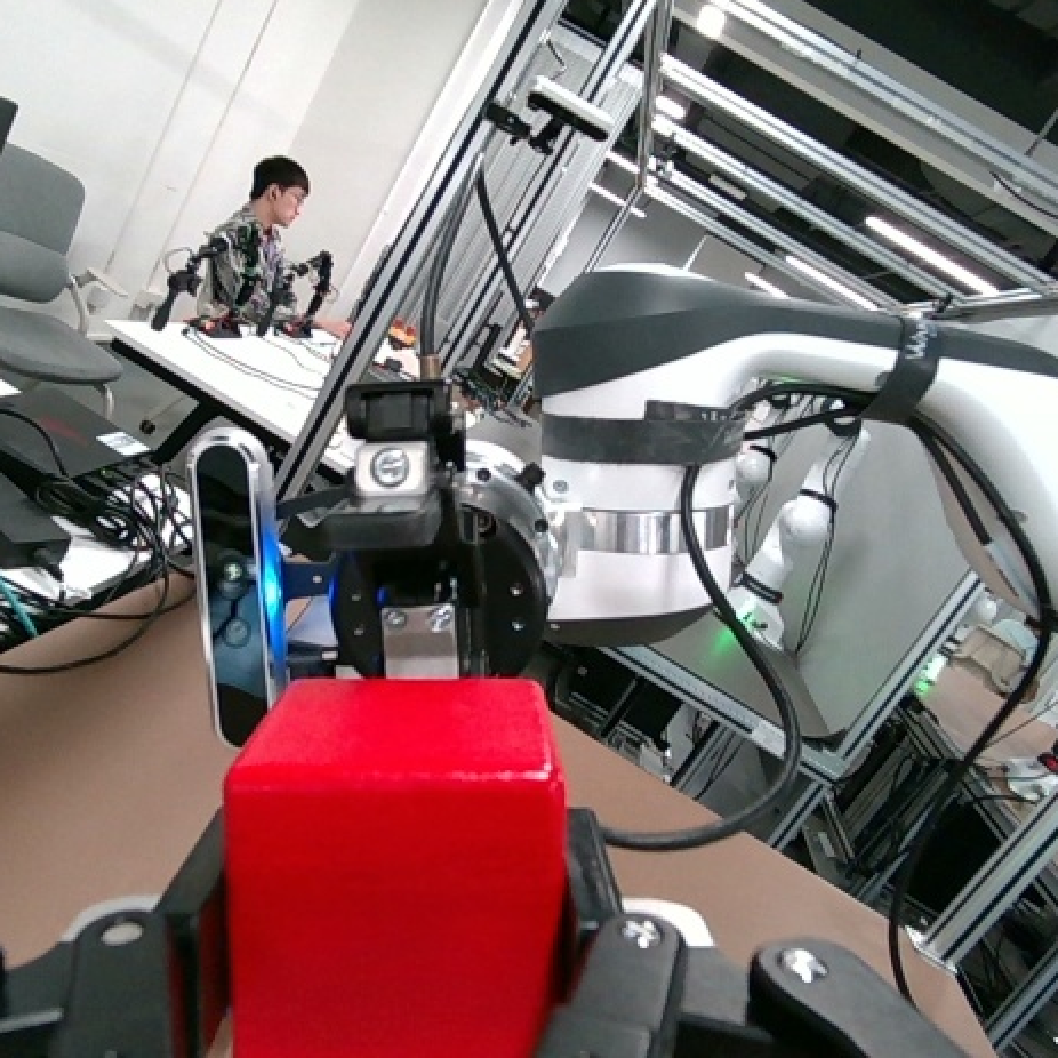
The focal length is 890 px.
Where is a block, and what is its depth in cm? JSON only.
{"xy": [396, 876], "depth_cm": 12.9}
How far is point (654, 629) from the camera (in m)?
0.45
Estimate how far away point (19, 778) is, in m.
0.70
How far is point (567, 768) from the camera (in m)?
1.22
